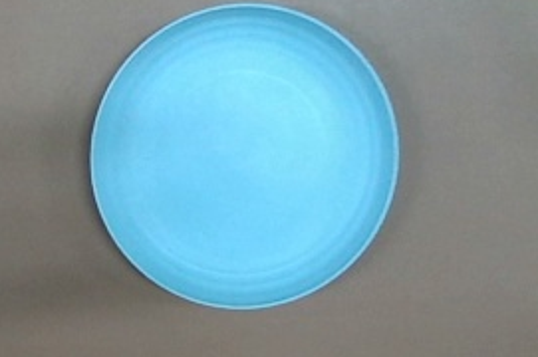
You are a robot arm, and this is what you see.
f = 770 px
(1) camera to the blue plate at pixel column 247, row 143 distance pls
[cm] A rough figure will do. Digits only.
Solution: 51
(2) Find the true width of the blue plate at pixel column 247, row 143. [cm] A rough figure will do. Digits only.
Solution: 20
